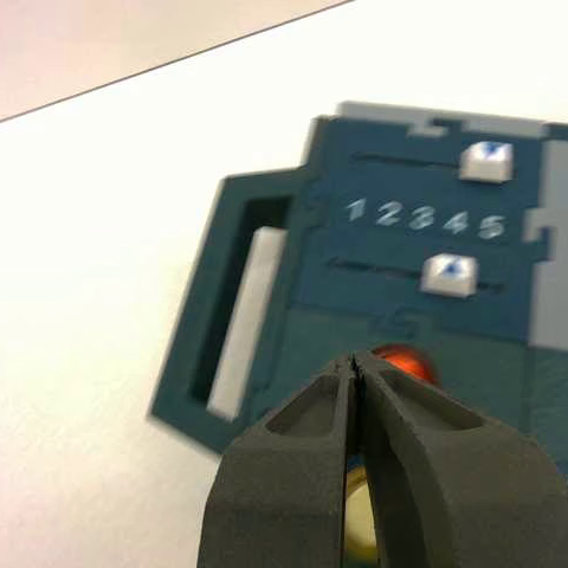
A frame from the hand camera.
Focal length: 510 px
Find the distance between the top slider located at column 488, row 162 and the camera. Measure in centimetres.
Roughly 22.3 cm
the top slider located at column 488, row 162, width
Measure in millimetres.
Roughly 23 mm
